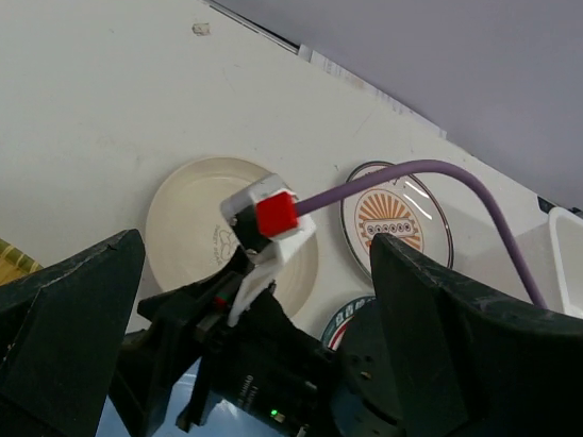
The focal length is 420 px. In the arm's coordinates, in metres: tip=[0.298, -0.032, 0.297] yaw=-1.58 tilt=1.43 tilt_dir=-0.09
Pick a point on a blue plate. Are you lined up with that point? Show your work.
Blue plate: pixel (229, 426)
Going straight down, the gripper lands at: (174, 301)
Gap right in the image ≈ 0.118 m
Gap up in the image ≈ -0.055 m
Image right, in the arm's axes = (cos(yaw), sin(yaw)) = (cos(-1.58), sin(-1.58)) = (-0.009, -1.000)
Image up, in the arm's axes = (-sin(yaw), cos(yaw)) = (1.000, -0.009)
Move = gap right * image right + gap up * image up = 0.118 * (-0.009, -1.000) + (-0.055) * (1.000, -0.009) = (-0.056, -0.118) m
Target = tip + move = (0.298, -0.032) + (-0.056, -0.118) = (0.242, -0.150) m
Length of the move = sqrt((-0.056)^2 + (-0.118)^2) = 0.131 m
Lined up (within 0.02 m)? 0.131 >= 0.02, so no
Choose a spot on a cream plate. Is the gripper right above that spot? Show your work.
Cream plate: pixel (190, 242)
Going straight down, the gripper lands at: (174, 301)
Gap right in the image ≈ 0.061 m
Gap up in the image ≈ 0.113 m
Image right, in the arm's axes = (cos(yaw), sin(yaw)) = (cos(-1.58), sin(-1.58)) = (-0.009, -1.000)
Image up, in the arm's axes = (-sin(yaw), cos(yaw)) = (1.000, -0.009)
Move = gap right * image right + gap up * image up = 0.061 * (-0.009, -1.000) + 0.113 * (1.000, -0.009) = (0.112, -0.062) m
Target = tip + move = (0.298, -0.032) + (0.112, -0.062) = (0.410, -0.094) m
Length of the move = sqrt(0.112^2 + (-0.062)^2) = 0.128 m
Lined up (within 0.02 m)? 0.128 >= 0.02, so no
